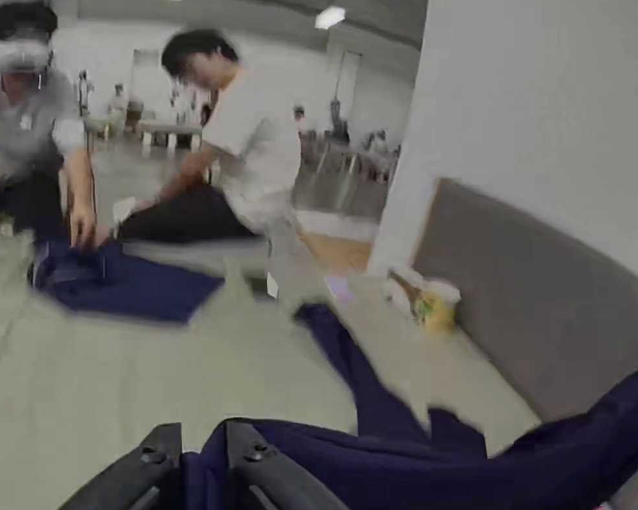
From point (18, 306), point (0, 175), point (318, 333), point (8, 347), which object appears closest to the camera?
point (8, 347)

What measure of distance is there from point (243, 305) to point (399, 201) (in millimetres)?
1018

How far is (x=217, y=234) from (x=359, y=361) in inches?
25.44

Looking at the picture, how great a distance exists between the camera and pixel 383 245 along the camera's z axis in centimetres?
169.9

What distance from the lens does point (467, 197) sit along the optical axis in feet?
3.485

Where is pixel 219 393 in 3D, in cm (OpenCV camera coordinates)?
(-14.6, 21.6, 53.2)

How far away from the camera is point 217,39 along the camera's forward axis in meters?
1.173

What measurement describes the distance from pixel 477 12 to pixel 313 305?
1.213m

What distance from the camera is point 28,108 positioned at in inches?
34.87

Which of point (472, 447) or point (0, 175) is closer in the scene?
point (472, 447)

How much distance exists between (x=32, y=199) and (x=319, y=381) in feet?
3.413

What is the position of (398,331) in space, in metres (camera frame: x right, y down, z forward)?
(0.206, 0.186, 0.920)

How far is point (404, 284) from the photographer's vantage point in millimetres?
1092

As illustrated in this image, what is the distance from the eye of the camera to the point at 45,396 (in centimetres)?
38.7

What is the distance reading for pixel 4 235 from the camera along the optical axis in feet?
2.543

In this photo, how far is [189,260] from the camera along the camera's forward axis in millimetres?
960

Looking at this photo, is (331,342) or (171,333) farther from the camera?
(331,342)

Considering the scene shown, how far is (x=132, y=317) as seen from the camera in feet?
2.097

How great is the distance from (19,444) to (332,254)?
2.542 m

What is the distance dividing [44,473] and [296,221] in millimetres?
3167

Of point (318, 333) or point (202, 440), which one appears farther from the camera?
point (318, 333)

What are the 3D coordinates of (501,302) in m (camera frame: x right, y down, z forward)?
(0.480, 0.111, 0.905)

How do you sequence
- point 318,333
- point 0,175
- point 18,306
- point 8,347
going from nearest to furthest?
point 8,347 < point 18,306 < point 318,333 < point 0,175
